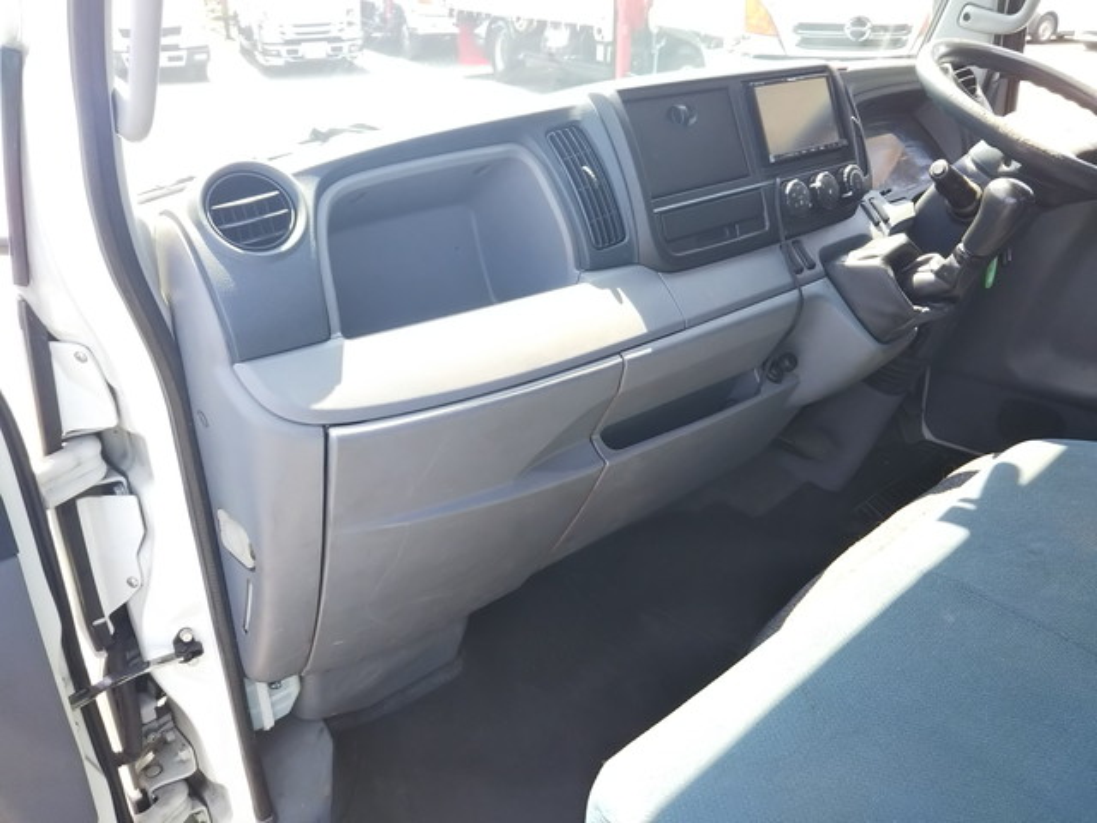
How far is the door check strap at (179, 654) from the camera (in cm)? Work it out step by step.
Edge pixels: (73, 709), (196, 636)
True size ~ 11.8 cm
Apparent size = sqrt((196 - 73)**2 + (709 - 636)**2) = 143 px
Focal length ~ 950 px
Depth = focal length * true size / apparent size = 950 * 11.8 / 143 = 78.4 cm
